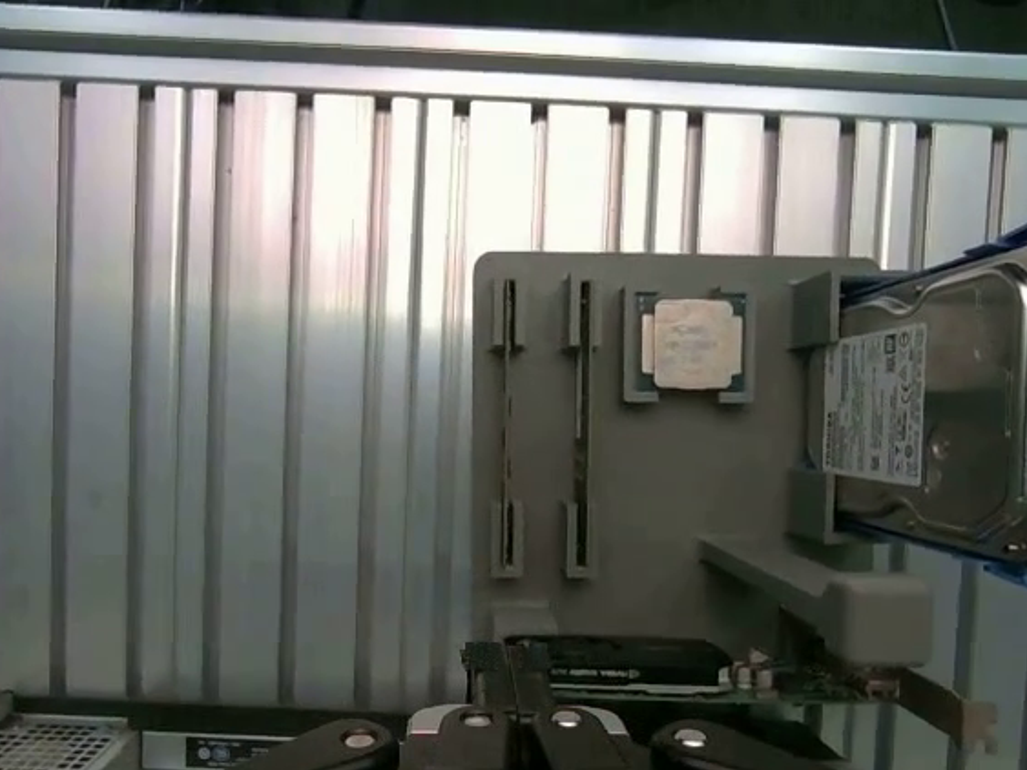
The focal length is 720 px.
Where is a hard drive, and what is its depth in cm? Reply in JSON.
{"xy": [929, 400], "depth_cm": 26.3}
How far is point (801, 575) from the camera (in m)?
0.280
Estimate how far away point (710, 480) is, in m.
0.362
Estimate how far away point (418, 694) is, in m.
0.372
